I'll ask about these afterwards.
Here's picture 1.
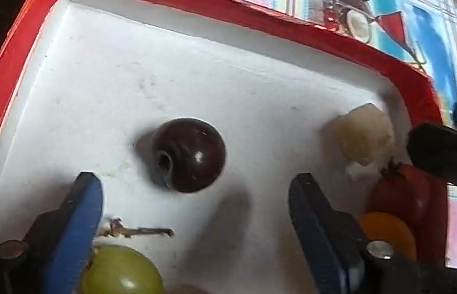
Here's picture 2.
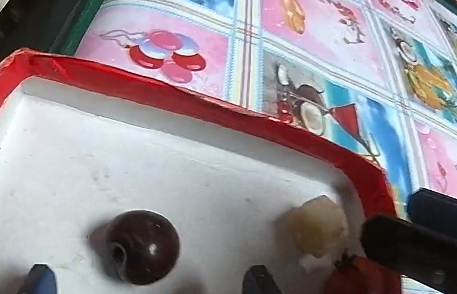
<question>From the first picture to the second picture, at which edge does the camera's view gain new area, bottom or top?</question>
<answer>Top</answer>
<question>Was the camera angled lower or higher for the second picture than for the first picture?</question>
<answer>Higher</answer>
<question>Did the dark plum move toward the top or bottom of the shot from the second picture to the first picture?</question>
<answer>Top</answer>
